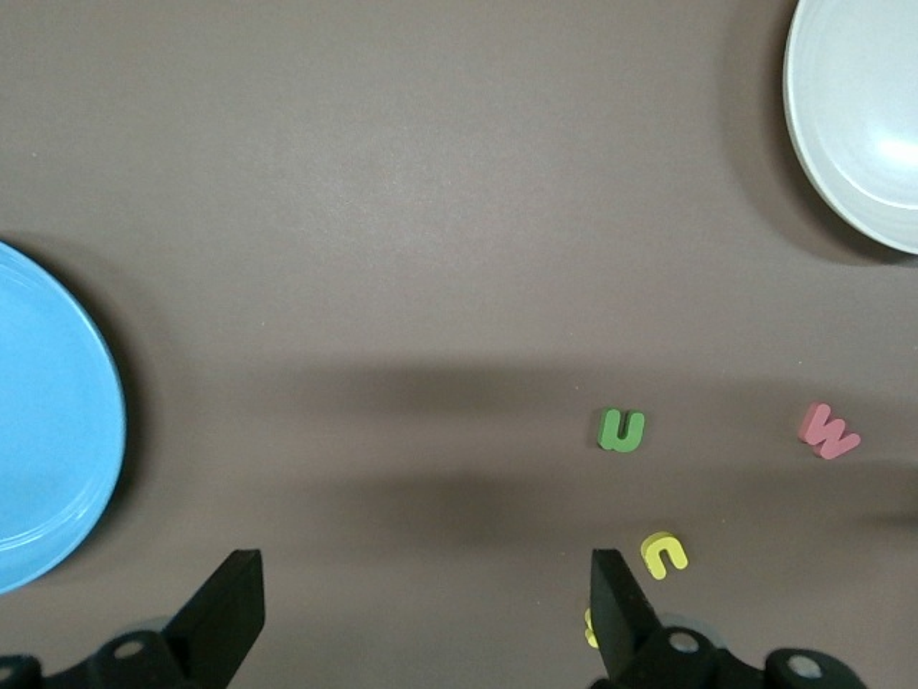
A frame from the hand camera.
The axial distance from the jaws to the blue plate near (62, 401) is 131 mm.
With the gripper as reference, the blue plate sits to the left.
On the wrist cam picture, the blue plate is away from where the fingers aim, vertically, by 24 mm up.
